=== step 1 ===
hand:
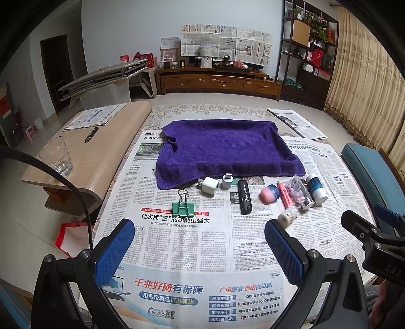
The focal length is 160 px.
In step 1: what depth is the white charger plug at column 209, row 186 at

roughly 12.2 inches

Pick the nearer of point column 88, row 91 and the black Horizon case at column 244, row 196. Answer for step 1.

the black Horizon case at column 244, row 196

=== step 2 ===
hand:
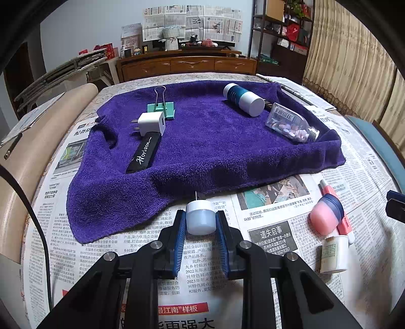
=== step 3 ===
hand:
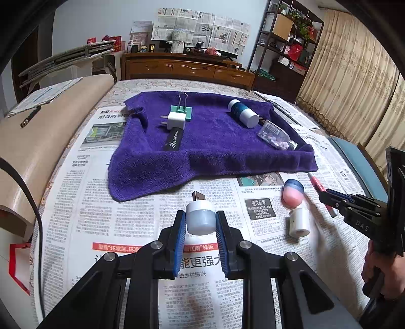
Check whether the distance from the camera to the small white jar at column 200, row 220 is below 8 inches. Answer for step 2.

yes

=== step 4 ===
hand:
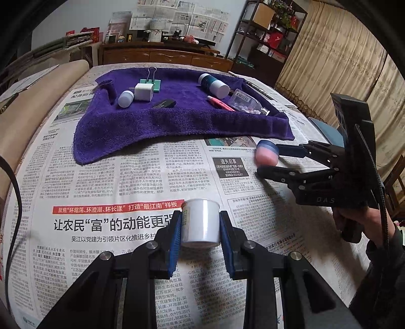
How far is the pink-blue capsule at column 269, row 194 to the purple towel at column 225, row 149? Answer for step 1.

roughly 7.1 inches

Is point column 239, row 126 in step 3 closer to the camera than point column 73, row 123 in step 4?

no

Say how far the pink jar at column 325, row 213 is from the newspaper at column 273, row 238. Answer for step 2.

roughly 2.3 inches

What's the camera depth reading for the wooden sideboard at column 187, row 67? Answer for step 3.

roughly 65.1 inches

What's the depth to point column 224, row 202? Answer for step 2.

roughly 5.5 inches

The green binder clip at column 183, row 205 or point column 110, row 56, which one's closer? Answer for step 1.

the green binder clip at column 183, row 205

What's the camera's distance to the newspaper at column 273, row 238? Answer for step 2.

roughly 4.6 inches

